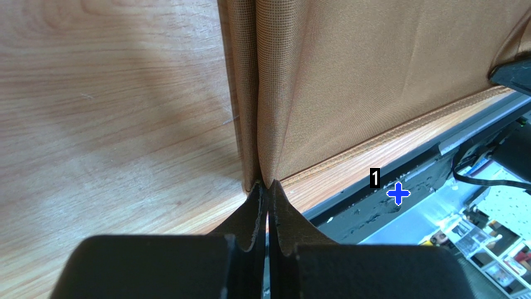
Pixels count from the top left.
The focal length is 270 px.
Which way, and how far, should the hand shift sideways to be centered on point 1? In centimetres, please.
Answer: 15.3 cm right.
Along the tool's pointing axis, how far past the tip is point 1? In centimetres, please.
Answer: 8.6 cm.
